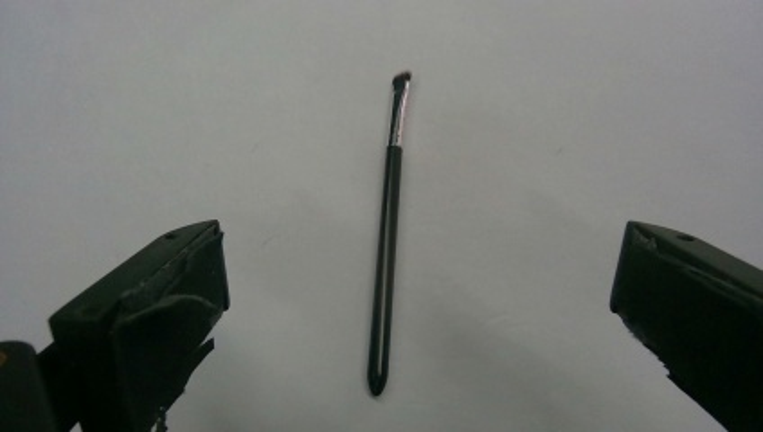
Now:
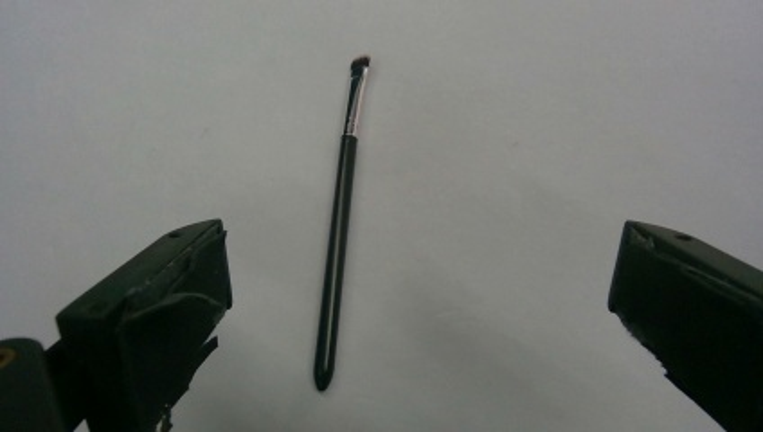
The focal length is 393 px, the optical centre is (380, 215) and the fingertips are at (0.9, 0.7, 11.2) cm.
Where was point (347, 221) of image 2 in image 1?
[395, 228]
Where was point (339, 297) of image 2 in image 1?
[390, 303]
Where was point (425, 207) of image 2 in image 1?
[473, 214]
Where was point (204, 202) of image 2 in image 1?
[255, 212]
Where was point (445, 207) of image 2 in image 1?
[492, 213]
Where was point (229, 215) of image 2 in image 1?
[279, 223]
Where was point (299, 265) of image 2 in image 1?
[349, 271]
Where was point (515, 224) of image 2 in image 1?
[565, 228]
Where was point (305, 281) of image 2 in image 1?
[355, 287]
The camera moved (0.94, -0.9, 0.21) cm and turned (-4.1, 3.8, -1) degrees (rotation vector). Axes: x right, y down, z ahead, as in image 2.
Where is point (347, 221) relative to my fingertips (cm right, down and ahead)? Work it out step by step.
In image 1: (395, 228)
Lens distortion: small
With the camera's turn undone = (395, 228) rotated by (4.1, -3.8, 1) degrees = (369, 200)
Parallax in x = 369 - 347 = 22 px
Pixels from centre = 369 - 380 = -11 px
Depth = (focal length × move right - pixels from centre × move ahead) / parallax = (393 × 0.94 - (-11) × 0.21) / 22 = (369.42 - (-2.31)) / 22 = 371.73 / 22 = 16.9 cm
Right of the camera = (x - centre x) × depth / focal length = (347 - 380) × 16.9 / 393 = -1.4 cm
Down from the camera = (y - centre y) × depth / focal length = (221 - 215) × 16.9 / 393 = 0.3 cm
Offset = (right, down, depth) - fingertips = (-1.4, 0.3, 16.9) - (0.9, 0.7, 11.2) = (-2.3, -0.4, 5.7) cm
If I closed now, would that point be between the fingertips? no
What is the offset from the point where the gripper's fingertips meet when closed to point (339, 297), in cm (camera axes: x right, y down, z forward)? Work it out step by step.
In image 1: (390, 303)
Lens distortion: small
With the camera's turn undone = (390, 303) rotated by (4.1, -3.8, 1) degrees = (363, 274)
Parallax in x = 363 - 339 = 24 px
Pixels from centre = 363 - 380 = -17 px
Depth = (focal length × move right - pixels from centre × move ahead) / parallax = (393 × 0.94 - (-17) × 0.21) / 24 = (369.42 - (-3.57)) / 24 = 372.99 / 24 = 15.5 cm
Right of the camera = (x - centre x) × depth / focal length = (339 - 380) × 15.5 / 393 = -1.6 cm
Down from the camera = (y - centre y) × depth / focal length = (297 - 215) × 15.5 / 393 = 3.2 cm
Offset = (right, down, depth) - fingertips = (-1.6, 3.2, 15.5) - (0.9, 0.7, 11.2) = (-2.5, 2.5, 4.3) cm
If I closed now, would that point be between the fingertips? no
